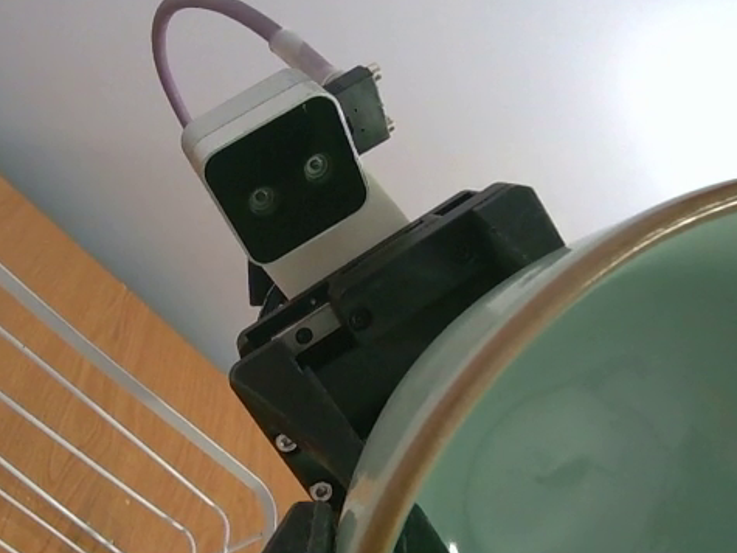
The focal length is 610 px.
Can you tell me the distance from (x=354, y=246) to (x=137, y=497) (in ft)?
1.229

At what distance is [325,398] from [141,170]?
1.973ft

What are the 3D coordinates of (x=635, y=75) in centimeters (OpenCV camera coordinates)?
(30.3, -22.7, 71.5)

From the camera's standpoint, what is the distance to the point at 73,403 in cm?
48.6

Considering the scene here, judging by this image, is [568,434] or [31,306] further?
[31,306]

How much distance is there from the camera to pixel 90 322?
57.8 cm

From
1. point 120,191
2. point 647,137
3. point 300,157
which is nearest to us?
point 300,157

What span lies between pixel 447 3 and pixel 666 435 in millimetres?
621

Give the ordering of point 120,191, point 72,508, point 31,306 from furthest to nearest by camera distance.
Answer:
point 120,191 > point 72,508 > point 31,306

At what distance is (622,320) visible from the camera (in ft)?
0.384

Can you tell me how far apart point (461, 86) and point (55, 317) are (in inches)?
19.99

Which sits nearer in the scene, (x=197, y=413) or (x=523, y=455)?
(x=523, y=455)

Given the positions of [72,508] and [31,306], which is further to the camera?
[72,508]

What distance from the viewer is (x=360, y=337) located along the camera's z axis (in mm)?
192

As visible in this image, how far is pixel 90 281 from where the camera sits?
0.623m

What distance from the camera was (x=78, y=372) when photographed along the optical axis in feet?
1.692

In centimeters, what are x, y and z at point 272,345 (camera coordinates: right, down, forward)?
(-2.8, 2.0, 17.6)

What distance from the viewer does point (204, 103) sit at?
0.669 metres

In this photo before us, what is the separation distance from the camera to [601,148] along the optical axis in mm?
745

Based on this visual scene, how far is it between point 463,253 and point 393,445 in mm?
133

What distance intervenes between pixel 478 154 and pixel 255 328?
578mm

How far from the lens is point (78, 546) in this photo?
15.60 inches

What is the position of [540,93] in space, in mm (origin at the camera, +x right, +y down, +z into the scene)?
(195, -206, 711)
